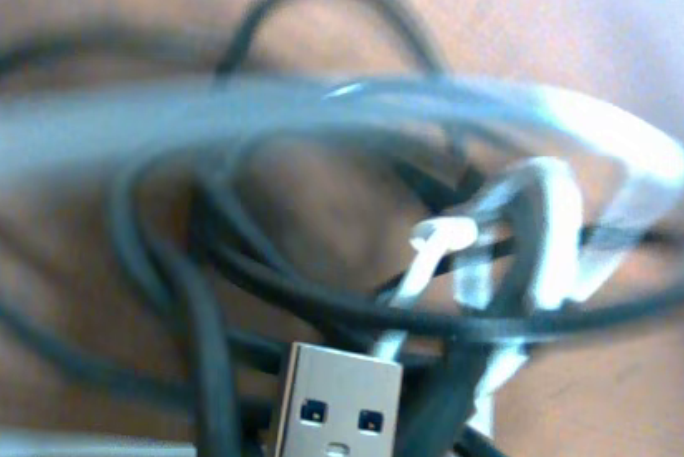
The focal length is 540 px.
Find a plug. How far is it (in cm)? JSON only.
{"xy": [337, 411], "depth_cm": 7.9}
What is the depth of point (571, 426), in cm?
20.8
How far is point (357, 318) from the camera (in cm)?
11.7
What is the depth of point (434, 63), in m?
0.202
